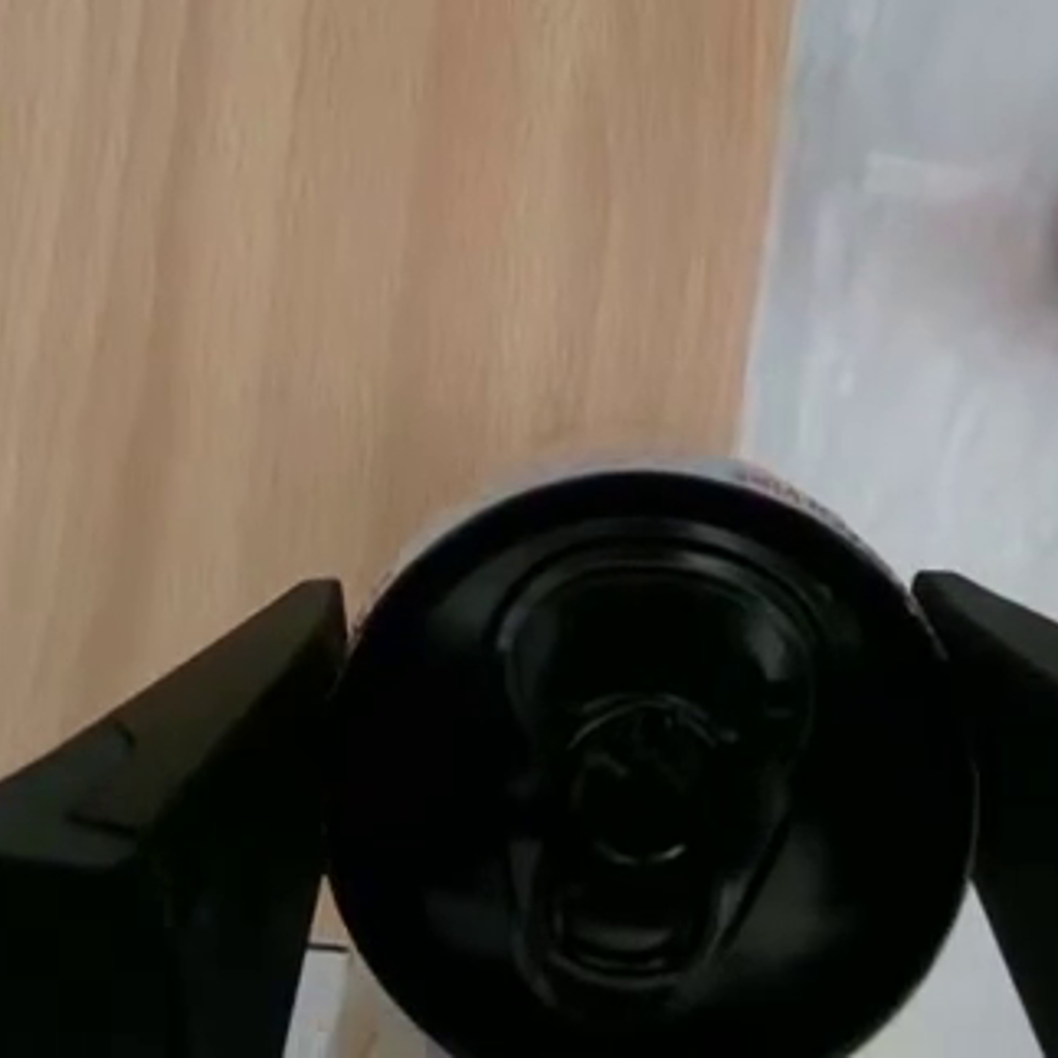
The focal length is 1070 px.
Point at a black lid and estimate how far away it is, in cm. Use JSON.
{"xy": [650, 781], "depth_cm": 8.6}
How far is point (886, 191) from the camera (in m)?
0.29
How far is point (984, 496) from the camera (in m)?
0.29
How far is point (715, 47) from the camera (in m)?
0.24
